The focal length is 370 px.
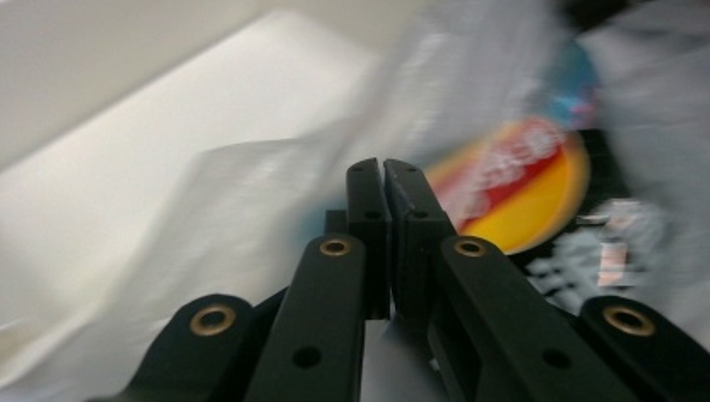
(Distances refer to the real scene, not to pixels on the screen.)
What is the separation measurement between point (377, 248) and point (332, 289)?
22 millimetres

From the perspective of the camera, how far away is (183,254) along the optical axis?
213mm

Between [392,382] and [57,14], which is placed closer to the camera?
[392,382]

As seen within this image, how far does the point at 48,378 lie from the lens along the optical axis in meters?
0.177

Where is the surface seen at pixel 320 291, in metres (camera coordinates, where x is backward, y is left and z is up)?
(-0.064, 0.006, -0.016)

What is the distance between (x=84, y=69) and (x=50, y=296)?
154 mm

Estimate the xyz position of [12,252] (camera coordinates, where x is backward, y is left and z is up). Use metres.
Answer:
(-0.209, 0.194, -0.029)

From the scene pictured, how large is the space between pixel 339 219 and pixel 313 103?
208 millimetres

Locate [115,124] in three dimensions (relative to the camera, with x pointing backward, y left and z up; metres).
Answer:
(-0.265, 0.172, 0.055)

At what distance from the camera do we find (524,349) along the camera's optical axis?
0.163ft

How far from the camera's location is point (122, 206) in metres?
0.228

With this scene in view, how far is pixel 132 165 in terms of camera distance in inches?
9.66

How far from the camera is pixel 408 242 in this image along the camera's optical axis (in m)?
0.082

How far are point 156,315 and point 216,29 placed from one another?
0.791ft

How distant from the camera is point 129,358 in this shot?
18.2 cm

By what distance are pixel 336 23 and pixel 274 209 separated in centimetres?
20.6

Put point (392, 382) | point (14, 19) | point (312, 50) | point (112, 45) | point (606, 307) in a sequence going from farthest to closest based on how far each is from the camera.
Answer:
point (312, 50) → point (112, 45) → point (14, 19) → point (392, 382) → point (606, 307)

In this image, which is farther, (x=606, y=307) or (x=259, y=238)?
(x=259, y=238)

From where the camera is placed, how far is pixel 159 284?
0.203 metres

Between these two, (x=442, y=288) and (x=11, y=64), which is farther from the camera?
(x=11, y=64)

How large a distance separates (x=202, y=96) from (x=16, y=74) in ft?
0.355

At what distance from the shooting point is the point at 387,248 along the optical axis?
8.5 cm

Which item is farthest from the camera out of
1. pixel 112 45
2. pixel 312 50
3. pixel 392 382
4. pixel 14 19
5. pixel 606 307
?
pixel 312 50
